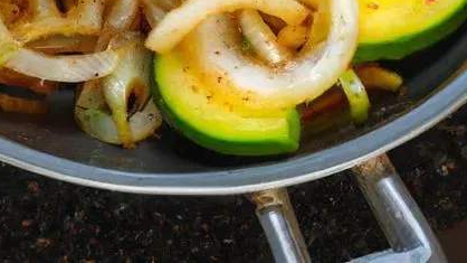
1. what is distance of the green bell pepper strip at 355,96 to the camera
around 52.6 cm
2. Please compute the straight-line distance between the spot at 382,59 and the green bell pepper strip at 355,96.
around 2.1 cm
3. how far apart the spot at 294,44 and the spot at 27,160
around 10.7 cm
